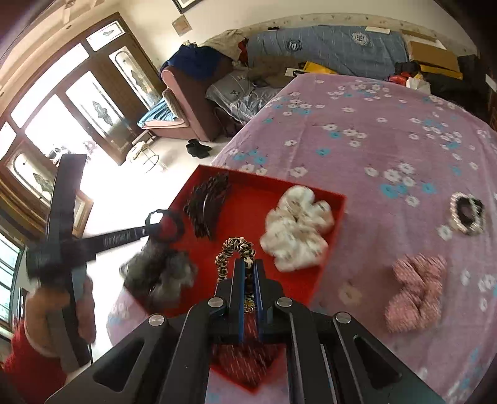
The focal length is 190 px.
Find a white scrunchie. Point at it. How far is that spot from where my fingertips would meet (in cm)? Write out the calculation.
Where the fingertips would meet: at (247, 267), depth ≈ 12.9 cm
White scrunchie: at (294, 230), depth ≈ 20.3 cm
Forward = object depth - fingertip depth = 20.3 - 12.9 = 7.4 cm
Right of the fingertips ≈ 5.3 cm
Down from the fingertips ≈ -1.9 cm
Total distance = √(forward² + right² + down²) = √(7.4² + 5.3² + (-1.9)²) = 9.3 cm
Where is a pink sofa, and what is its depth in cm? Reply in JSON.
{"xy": [186, 102], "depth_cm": 140.9}
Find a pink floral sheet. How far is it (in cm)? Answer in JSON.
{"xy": [387, 130], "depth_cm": 26.2}
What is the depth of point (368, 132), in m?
0.275
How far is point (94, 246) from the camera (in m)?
0.116
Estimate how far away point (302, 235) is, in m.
0.199
